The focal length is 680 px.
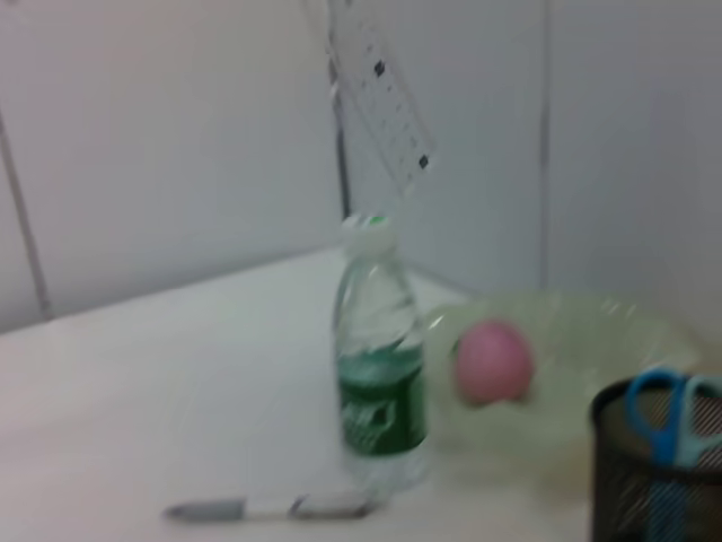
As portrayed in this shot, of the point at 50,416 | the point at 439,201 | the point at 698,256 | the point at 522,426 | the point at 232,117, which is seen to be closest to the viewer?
the point at 522,426

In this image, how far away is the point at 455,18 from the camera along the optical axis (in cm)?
67.1

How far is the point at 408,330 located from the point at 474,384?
115mm

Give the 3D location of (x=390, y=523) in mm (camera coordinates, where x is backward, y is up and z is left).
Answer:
(-432, -157, -14)

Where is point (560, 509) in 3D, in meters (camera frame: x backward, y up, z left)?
(-0.431, -0.148, -0.120)

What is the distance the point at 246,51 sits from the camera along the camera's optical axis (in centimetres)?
85.9

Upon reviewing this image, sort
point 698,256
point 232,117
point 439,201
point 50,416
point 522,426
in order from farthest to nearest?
1. point 232,117
2. point 439,201
3. point 50,416
4. point 698,256
5. point 522,426

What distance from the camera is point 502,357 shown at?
0.523m

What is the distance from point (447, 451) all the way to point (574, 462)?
3.67 inches

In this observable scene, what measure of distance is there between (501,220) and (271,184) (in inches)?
14.31

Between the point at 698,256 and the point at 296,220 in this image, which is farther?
the point at 296,220

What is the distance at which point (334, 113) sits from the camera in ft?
3.058

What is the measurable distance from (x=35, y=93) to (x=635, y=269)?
665 mm

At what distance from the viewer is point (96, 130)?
81.6 centimetres

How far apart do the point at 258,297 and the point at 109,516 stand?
395 millimetres

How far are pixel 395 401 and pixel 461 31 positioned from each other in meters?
0.395

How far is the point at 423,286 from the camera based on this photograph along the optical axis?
82.3cm

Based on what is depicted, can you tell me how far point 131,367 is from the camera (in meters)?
0.680

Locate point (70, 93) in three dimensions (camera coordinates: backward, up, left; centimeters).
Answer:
(-79.2, 20.6, 34.3)

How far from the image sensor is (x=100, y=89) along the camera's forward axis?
0.804 metres

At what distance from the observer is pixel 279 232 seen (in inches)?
37.50

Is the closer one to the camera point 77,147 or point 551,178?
point 551,178

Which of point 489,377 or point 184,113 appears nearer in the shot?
point 489,377
